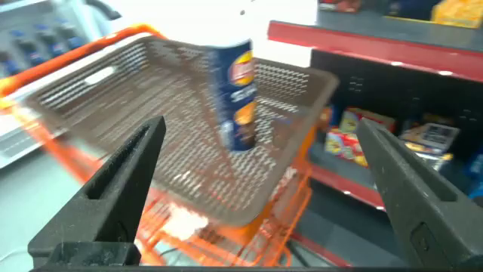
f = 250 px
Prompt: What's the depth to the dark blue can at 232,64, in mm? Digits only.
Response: 315

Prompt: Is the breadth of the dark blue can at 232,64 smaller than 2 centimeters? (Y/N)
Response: N

